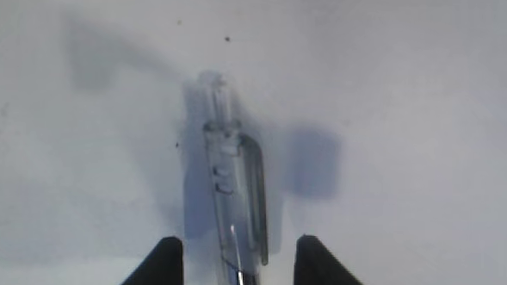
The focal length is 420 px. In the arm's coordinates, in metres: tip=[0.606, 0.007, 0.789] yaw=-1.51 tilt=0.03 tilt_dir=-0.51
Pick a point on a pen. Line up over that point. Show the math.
Pen: at (234, 154)
Going straight down, the gripper lands at: (239, 259)
Offset right in the picture ≈ -0.001 m
Offset up in the picture ≈ 0.033 m
Picture right, in the arm's axes = (cos(yaw), sin(yaw)) = (cos(-1.51), sin(-1.51)) = (0.061, -0.998)
Picture up, in the arm's axes = (-sin(yaw), cos(yaw)) = (0.998, 0.061)
Move = offset right × picture right + offset up × picture up = -0.001 × (0.061, -0.998) + 0.033 × (0.998, 0.061) = (0.033, 0.003) m
Target = tip + move = (0.606, 0.007) + (0.033, 0.003) = (0.639, 0.010) m
Distance to move = √(0.033² + 0.003²) = 0.033 m
Lined up already (within 0.02 m)? 0.033 ≥ 0.02, so no
